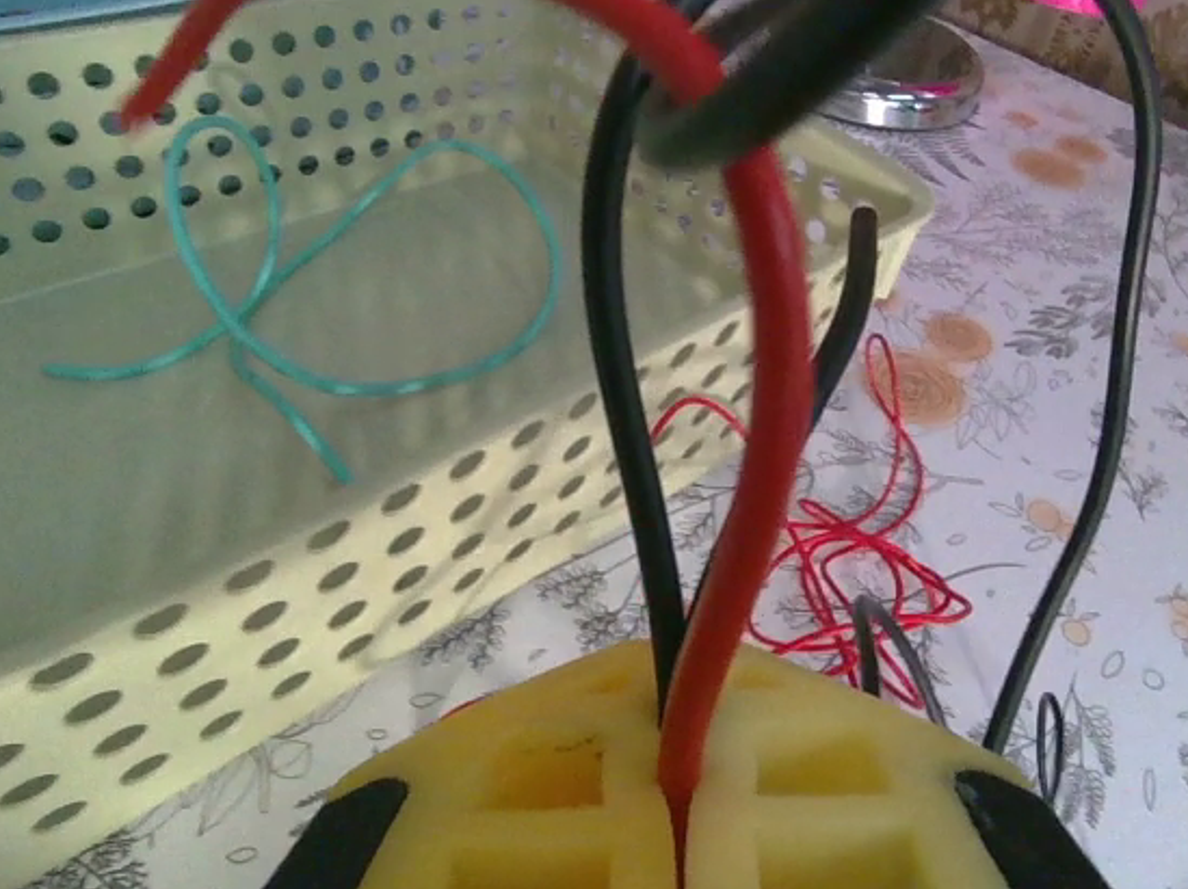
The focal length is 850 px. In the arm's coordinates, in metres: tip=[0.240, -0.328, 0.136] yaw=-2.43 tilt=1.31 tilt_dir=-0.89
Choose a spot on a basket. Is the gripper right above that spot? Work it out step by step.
Basket: at (178, 587)
Spot straight below the gripper: below the picture
Error right in the picture ~ -0.076 m
Error up in the picture ~ 0.030 m
Picture right, in the arm's axes = (cos(yaw), sin(yaw)) = (cos(-2.43), sin(-2.43)) = (-0.757, -0.653)
Picture up, in the arm's axes = (-sin(yaw), cos(yaw)) = (0.653, -0.757)
Move = error right * picture right + error up * picture up = -0.076 * (-0.757, -0.653) + 0.030 * (0.653, -0.757) = (0.077, 0.027) m
New position = tip + move = (0.240, -0.328) + (0.077, 0.027) = (0.317, -0.301) m
Length of the move = sqrt(0.077**2 + 0.027**2) = 0.082 m
Lined up (within 0.02 m)? 0.082 >= 0.02, so no
